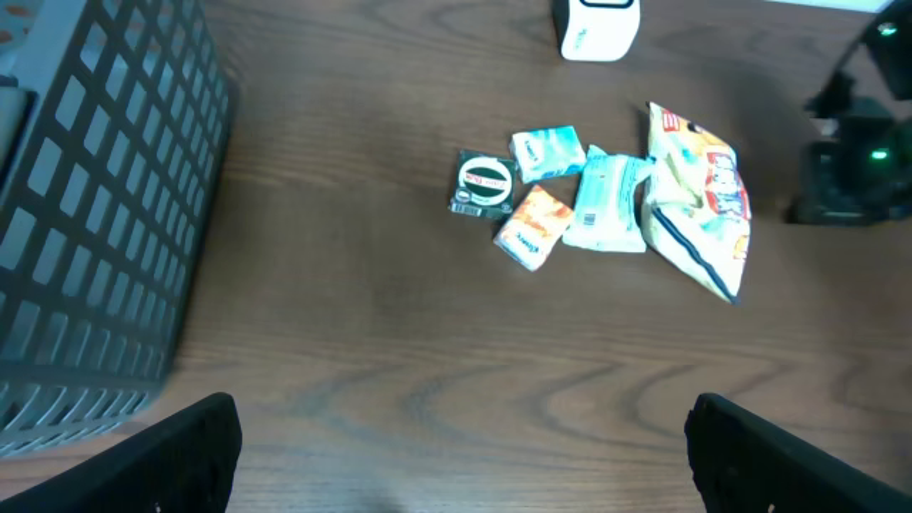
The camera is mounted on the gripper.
Find the left/right offset of the teal packet at pixel 546,148 relative to the tips of the gripper. [mm]
Answer: 92 millimeters right to line up with the teal packet at pixel 546,148.
How far must the jaws travel forward to reach the level of the green packet at pixel 486,178 (mm)?
Answer: The green packet at pixel 486,178 is 397 millimeters ahead.
Which direction, left or right, aligns the end effector with the green packet at pixel 486,178?
Answer: The green packet at pixel 486,178? right.
Tool tip moves 190 millimeters along its heading. Still short of the teal packet at pixel 546,148 afterwards? Return a boolean.
Answer: True
